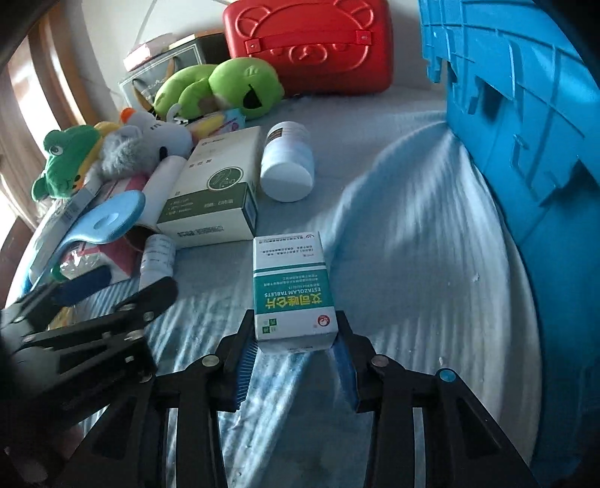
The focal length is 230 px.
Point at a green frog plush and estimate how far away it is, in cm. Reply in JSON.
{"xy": [244, 83], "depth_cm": 22.7}
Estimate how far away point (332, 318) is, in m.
0.095
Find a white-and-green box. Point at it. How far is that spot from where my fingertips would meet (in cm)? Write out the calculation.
Where the fingertips would meet: at (297, 319), depth ≈ 12.9 cm
White-and-green box: at (294, 312), depth ≈ 9.7 cm
Forward = object depth - fingertip depth = 9.7 - 12.9 = -3.2 cm
Right of the fingertips ≈ -0.1 cm
Down from the fingertips ≈ -1.2 cm
Straight-line distance = √(forward² + right² + down²) = √((-3.2)² + (-0.1)² + (-1.2)²) = 3.4 cm
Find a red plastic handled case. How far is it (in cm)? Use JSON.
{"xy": [347, 61], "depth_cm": 26.3}
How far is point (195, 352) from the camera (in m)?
0.129
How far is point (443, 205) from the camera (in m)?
0.161
